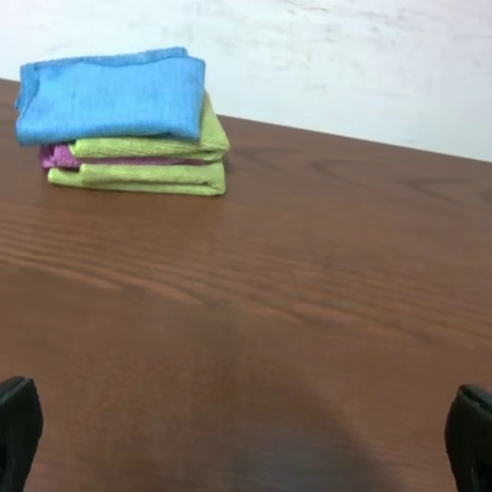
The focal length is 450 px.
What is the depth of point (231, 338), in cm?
30.4
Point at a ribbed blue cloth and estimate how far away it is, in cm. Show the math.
Pixel: (123, 94)
Edges: (18, 99), (202, 92)
Size in pixels = √((202 − 18)² + (99 − 92)²) = 184 px
True size ≈ 17.0 cm
Distance from the camera = focal length × true size ÷ size in pixels = 450 × 17.0 ÷ 184 = 41.6 cm
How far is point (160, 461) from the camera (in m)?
0.23
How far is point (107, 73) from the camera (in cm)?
42.5
